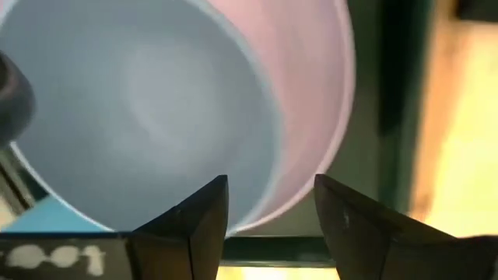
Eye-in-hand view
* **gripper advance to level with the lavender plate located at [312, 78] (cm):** 5.8
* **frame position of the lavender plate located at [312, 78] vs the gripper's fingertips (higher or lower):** higher
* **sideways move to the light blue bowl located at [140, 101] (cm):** left 9.6
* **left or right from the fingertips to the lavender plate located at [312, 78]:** right
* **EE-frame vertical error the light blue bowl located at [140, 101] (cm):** up 1.9
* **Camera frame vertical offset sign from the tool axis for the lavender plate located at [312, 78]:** up
